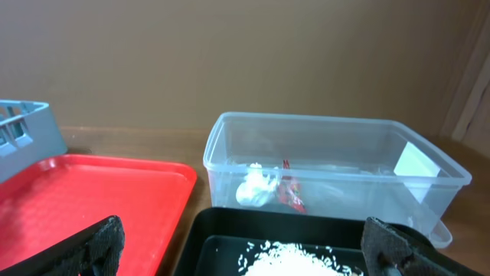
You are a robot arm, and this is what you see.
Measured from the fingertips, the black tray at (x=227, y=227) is 24.2 centimetres away.
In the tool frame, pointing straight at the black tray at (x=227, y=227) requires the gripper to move down.
